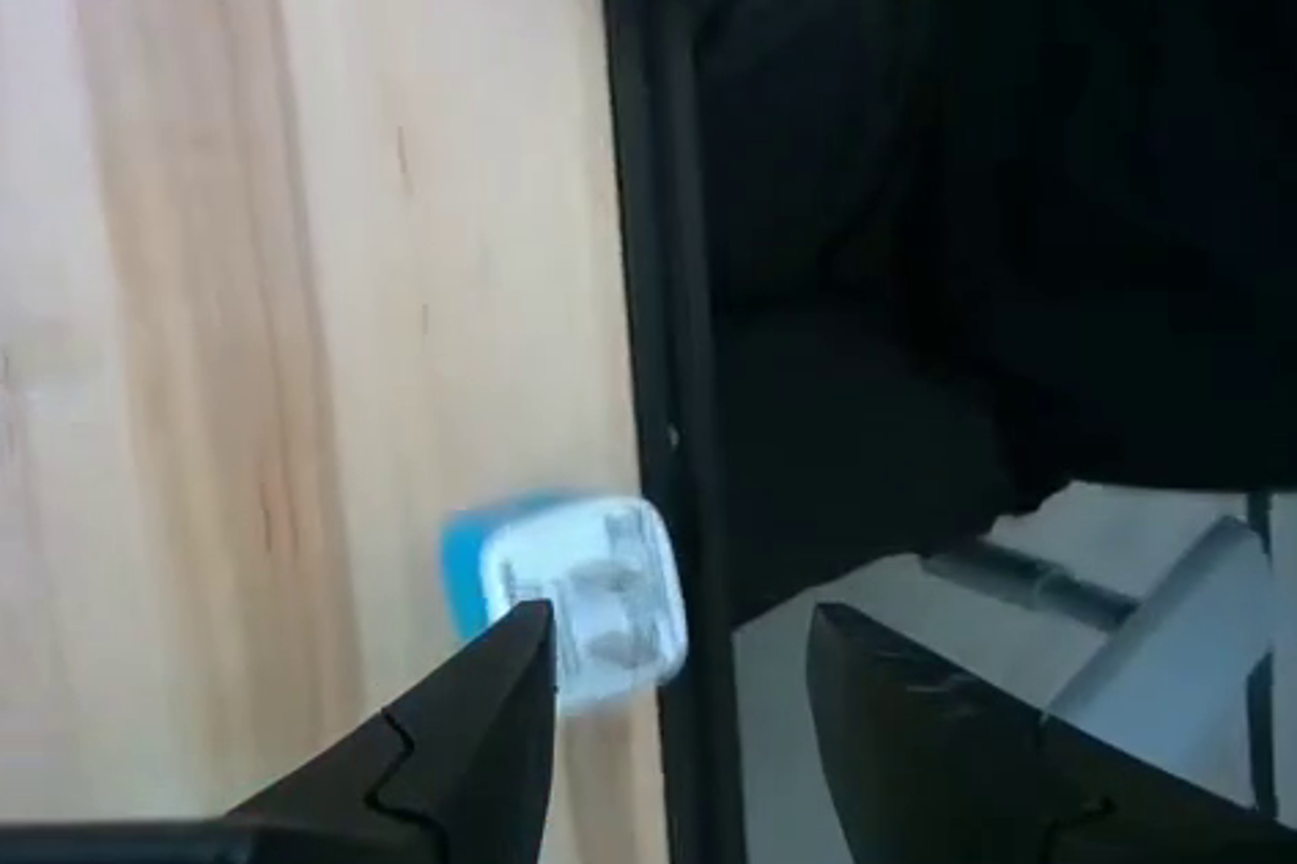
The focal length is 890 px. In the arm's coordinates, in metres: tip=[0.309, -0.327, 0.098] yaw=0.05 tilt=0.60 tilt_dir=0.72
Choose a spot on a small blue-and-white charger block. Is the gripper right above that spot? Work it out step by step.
Small blue-and-white charger block: pixel (558, 547)
Spot straight below the gripper: (473, 587)
Error right in the picture ≈ 0.005 m
Error up in the picture ≈ 0.010 m
Picture right, in the arm's axes = (cos(yaw), sin(yaw)) = (cos(0.05), sin(0.05)) = (0.999, 0.050)
Picture up, in the arm's axes = (-sin(yaw), cos(yaw)) = (-0.050, 0.999)
Move = error right * picture right + error up * picture up = 0.005 * (0.999, 0.050) + 0.010 * (-0.050, 0.999) = (0.004, 0.010) m
Target = tip + move = (0.309, -0.327) + (0.004, 0.010) = (0.313, -0.317) m
Length of the move = sqrt(0.004^2 + 0.010^2) = 0.011 m
Lined up (within 0.02 m)? 0.011 < 0.02, so yes
